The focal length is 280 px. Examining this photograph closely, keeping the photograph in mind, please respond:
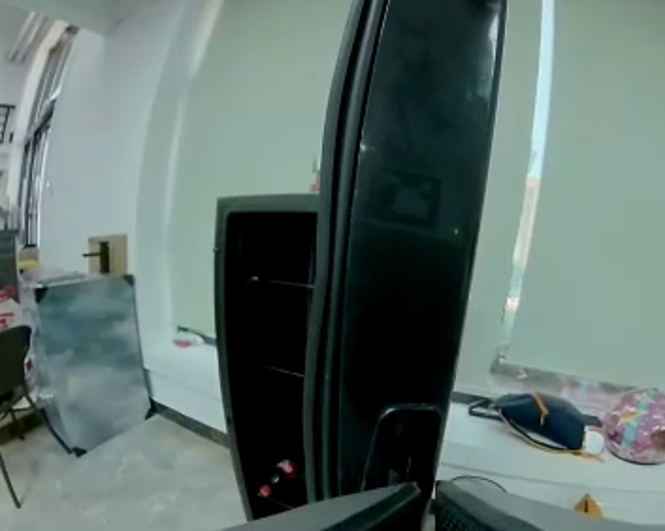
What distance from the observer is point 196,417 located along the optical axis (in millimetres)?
1388

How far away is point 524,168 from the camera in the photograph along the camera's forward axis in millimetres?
857

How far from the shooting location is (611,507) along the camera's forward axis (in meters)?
0.424

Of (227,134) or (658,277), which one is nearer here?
(658,277)

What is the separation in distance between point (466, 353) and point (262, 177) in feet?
3.802

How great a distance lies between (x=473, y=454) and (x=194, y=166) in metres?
1.868

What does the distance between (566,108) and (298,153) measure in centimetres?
104.5

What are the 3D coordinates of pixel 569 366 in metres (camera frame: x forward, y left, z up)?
(0.755, -0.856, -0.333)

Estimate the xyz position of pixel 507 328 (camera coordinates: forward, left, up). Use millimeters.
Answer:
(883, -628, -208)

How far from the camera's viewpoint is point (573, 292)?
76.3cm

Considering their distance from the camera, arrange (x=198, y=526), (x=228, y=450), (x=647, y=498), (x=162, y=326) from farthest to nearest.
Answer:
(x=162, y=326) > (x=228, y=450) > (x=198, y=526) > (x=647, y=498)

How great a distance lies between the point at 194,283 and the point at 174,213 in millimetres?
417

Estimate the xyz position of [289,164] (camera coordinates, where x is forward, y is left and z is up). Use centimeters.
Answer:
(129.0, 19.3, 43.4)

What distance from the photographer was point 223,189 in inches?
58.07

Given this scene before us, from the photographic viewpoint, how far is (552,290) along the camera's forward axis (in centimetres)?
80.2

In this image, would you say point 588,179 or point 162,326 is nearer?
point 588,179

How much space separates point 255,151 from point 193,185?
0.442m

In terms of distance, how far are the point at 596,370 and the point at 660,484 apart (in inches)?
20.54

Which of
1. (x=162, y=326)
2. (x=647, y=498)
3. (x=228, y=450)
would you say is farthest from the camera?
(x=162, y=326)

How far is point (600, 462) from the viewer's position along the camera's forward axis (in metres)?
0.520

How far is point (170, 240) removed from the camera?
1.682 metres

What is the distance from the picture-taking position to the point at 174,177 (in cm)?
165.6

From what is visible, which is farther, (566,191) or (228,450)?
(228,450)
